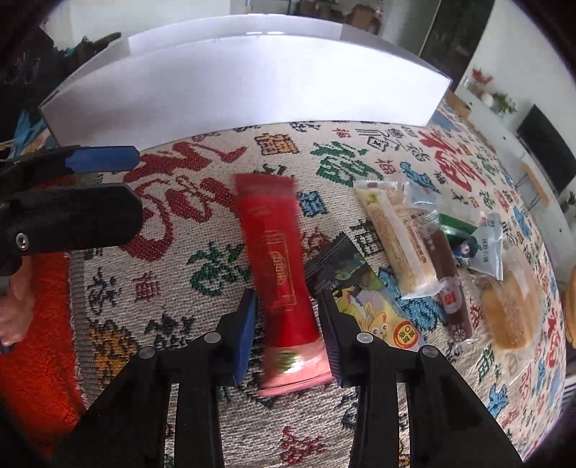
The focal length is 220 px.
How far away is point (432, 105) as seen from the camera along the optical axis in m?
0.23

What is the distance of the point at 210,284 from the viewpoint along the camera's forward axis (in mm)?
132

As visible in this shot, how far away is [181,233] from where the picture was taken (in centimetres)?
14.4

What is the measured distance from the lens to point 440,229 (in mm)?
155

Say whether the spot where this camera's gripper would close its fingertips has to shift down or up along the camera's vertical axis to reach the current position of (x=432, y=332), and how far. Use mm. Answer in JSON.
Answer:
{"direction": "down", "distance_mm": 34}

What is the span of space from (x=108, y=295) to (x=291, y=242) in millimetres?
132

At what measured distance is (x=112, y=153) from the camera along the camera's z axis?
0.365 feet

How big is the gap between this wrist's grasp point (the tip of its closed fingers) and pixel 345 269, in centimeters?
4.0

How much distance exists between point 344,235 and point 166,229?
12.5cm

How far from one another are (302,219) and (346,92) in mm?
160

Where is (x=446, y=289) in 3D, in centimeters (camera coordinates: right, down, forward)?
(12.5, 4.0, 13.5)

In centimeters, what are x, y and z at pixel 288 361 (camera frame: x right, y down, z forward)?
(0.2, 6.1, 9.8)

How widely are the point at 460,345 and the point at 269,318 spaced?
0.16 meters

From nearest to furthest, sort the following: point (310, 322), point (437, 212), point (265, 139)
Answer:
point (310, 322) < point (437, 212) < point (265, 139)

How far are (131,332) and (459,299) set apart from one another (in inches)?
9.14

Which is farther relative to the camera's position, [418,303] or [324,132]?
[324,132]

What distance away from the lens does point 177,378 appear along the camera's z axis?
0.06 m

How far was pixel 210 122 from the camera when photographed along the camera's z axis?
0.613 feet

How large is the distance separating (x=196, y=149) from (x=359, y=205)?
0.15 metres

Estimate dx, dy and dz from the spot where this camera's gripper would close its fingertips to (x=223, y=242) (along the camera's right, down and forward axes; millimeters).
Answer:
(-42, -34, 16)

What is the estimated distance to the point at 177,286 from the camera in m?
0.13

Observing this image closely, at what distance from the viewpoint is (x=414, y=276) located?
0.437 ft

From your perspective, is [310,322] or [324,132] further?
[324,132]

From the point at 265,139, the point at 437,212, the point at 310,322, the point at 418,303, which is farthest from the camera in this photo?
the point at 265,139

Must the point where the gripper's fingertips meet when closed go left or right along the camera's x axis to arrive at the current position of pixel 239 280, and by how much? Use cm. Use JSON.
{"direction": "left", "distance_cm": 2.9}

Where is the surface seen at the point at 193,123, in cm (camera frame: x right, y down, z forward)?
(-8.8, -11.1, 18.1)

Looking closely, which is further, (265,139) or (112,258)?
(265,139)
